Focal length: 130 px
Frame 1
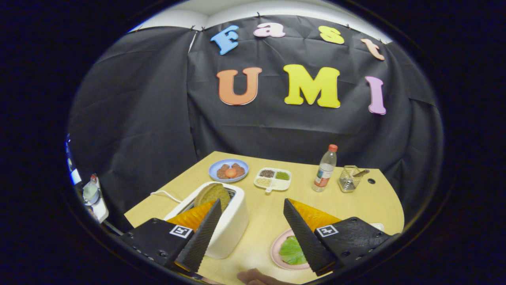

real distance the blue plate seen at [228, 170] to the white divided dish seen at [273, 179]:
21.7cm
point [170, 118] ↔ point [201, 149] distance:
39.3cm
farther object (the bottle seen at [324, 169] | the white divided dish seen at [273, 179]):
the white divided dish
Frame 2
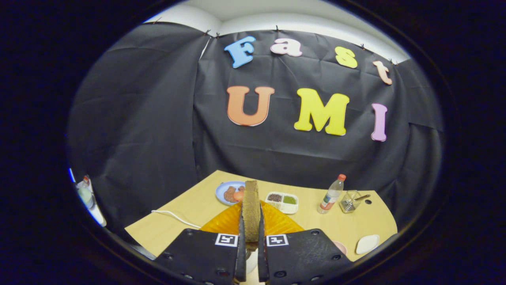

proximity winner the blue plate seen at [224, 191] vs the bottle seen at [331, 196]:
the bottle
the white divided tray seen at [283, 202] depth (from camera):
52.4cm
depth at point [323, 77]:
64.1cm
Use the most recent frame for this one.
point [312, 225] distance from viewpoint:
36.8cm
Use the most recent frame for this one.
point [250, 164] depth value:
85.1cm
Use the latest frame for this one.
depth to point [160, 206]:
62.8cm
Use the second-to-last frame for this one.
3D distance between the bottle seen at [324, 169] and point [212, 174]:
49.3cm
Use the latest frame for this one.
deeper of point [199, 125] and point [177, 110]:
point [199, 125]
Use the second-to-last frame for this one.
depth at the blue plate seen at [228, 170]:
58.9cm
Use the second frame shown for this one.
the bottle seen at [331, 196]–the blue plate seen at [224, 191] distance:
49.3cm
